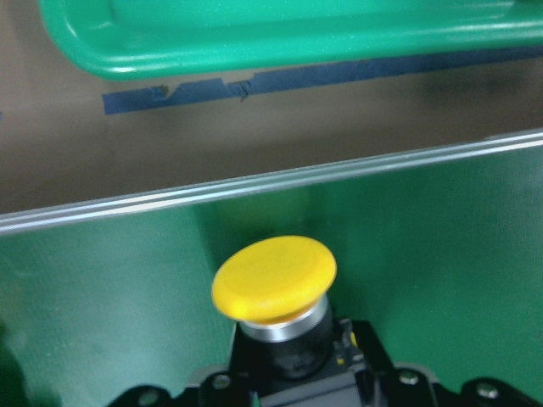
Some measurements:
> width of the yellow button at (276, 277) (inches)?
About 1.7 in.
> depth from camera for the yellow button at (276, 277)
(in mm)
The yellow button at (276, 277) sits about 130 mm away.
